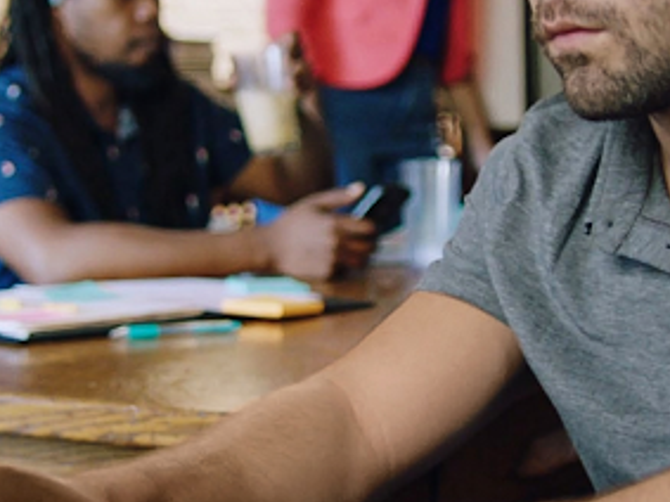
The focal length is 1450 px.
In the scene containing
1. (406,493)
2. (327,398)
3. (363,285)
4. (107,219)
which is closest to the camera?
(327,398)

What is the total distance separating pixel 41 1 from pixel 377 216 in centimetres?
77

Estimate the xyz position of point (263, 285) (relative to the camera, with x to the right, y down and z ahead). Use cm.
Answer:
(-8, 4, 168)

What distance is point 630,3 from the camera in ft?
3.48

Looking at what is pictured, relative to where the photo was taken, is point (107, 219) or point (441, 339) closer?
point (441, 339)

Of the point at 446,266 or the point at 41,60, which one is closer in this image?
the point at 446,266

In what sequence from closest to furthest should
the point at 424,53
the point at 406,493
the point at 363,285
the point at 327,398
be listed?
1. the point at 327,398
2. the point at 406,493
3. the point at 363,285
4. the point at 424,53

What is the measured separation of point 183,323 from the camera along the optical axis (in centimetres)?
148

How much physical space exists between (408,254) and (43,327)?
2.39 ft

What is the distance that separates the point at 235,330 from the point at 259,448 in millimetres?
491

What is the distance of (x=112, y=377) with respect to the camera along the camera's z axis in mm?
1218

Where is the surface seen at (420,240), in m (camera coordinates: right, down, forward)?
(0.12, -0.01, 1.97)

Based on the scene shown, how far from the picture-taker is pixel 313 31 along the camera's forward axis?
9.22 feet

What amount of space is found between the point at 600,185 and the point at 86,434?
441 millimetres

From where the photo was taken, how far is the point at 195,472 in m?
0.92

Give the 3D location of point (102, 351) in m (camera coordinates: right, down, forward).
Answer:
(-0.21, 0.09, 1.36)

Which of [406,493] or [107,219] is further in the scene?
[107,219]

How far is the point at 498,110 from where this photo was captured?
13.9ft

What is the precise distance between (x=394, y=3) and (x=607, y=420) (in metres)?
1.86

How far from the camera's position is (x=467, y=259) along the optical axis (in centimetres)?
118

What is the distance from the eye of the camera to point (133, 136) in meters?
2.39

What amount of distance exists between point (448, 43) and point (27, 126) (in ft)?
3.56

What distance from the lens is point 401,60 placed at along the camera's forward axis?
2824 millimetres
